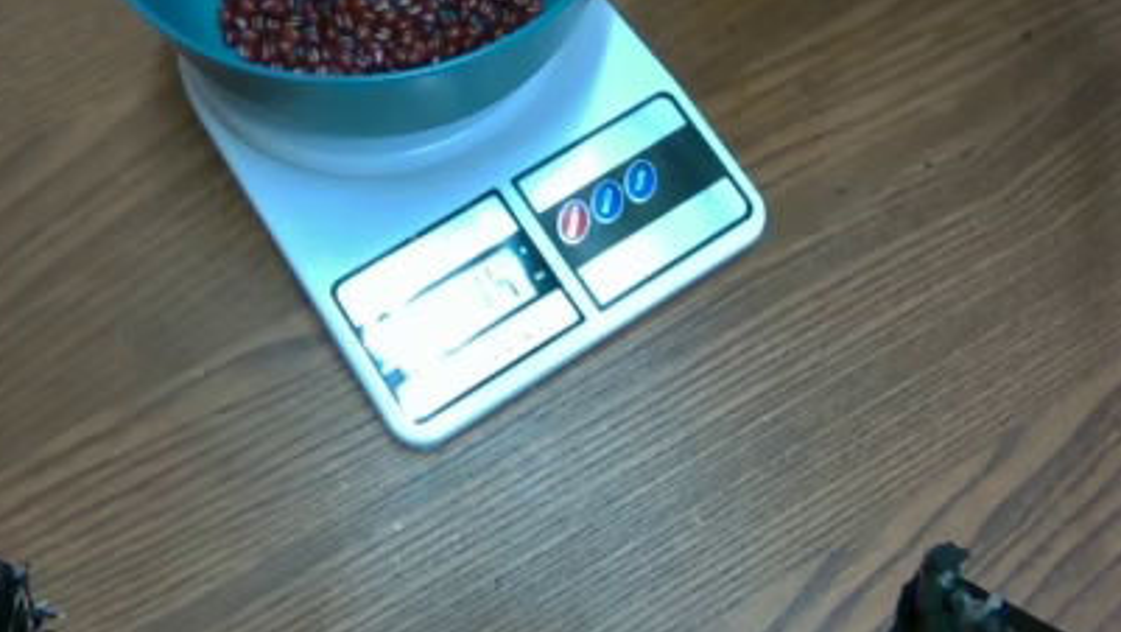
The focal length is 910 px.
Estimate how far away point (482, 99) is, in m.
0.280
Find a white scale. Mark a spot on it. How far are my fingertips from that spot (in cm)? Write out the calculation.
Where the fingertips would meet: pixel (467, 615), depth: about 9.5 cm
White scale: pixel (487, 236), depth: about 31.1 cm
Forward = object depth - fingertip depth = 31.1 - 9.5 = 21.6 cm
Right of the fingertips: about 0.5 cm
Down from the fingertips: about -5.3 cm
Total distance = sqrt(forward^2 + right^2 + down^2) = sqrt(21.6^2 + 0.5^2 + (-5.3)^2) = 22.2 cm
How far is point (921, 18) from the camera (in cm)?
36.5
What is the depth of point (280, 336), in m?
0.321
